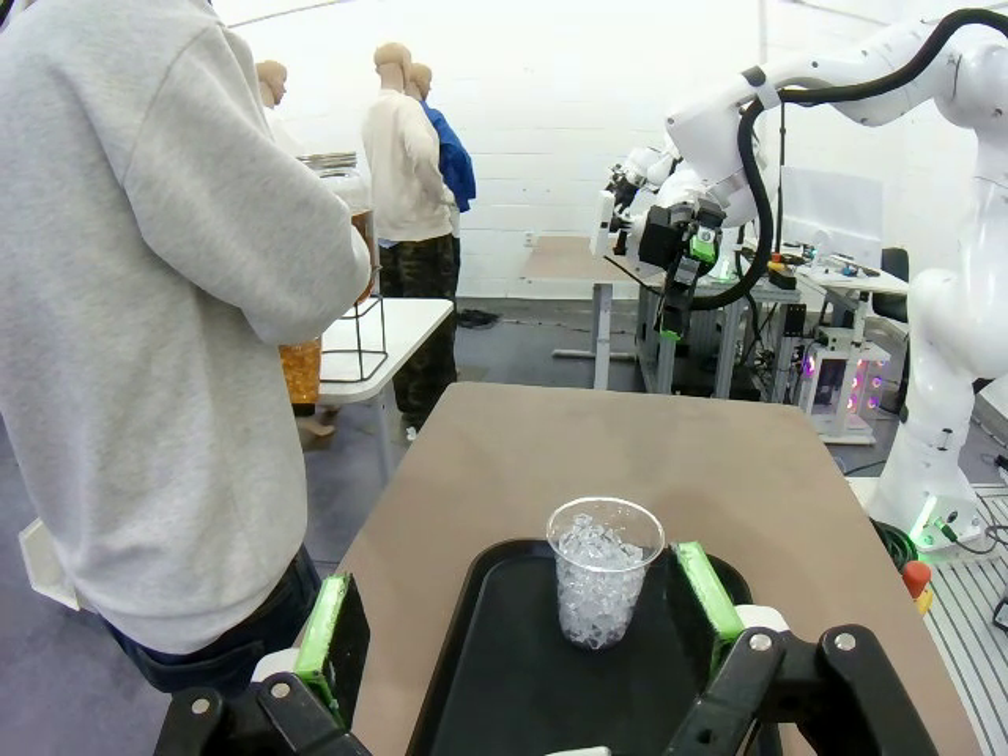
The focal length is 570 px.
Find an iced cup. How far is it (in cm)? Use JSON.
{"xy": [600, 572], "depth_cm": 38.8}
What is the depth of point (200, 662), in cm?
43.3
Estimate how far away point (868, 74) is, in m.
0.511
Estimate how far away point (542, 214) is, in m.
3.977
